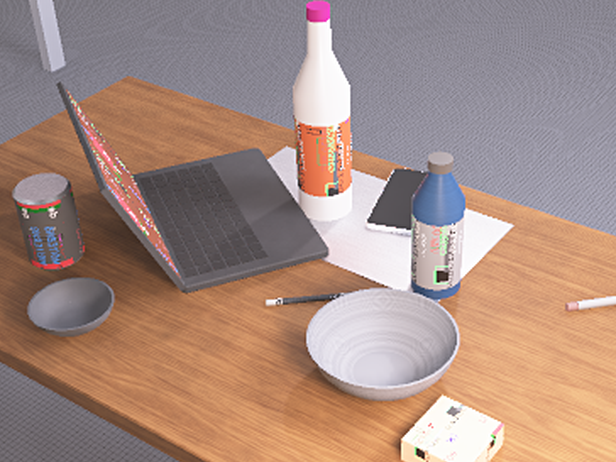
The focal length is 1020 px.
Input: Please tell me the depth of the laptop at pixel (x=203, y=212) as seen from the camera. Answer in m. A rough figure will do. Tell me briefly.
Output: Estimated at 1.4 m.
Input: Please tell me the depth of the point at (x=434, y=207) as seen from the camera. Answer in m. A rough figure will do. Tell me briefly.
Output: Estimated at 1.2 m.
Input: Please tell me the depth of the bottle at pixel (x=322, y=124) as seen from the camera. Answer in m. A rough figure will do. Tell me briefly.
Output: Estimated at 1.3 m.
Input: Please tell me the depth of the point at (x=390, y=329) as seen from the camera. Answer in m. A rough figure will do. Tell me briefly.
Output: Estimated at 1.2 m.
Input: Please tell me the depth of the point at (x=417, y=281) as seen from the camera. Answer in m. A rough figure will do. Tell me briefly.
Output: Estimated at 1.3 m.
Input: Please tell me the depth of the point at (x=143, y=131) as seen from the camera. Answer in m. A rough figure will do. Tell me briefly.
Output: Estimated at 1.7 m.
